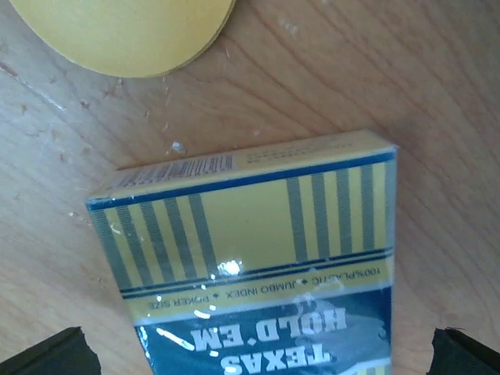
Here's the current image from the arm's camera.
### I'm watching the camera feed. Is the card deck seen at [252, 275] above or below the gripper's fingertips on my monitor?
above

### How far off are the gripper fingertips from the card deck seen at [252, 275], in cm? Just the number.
2.4

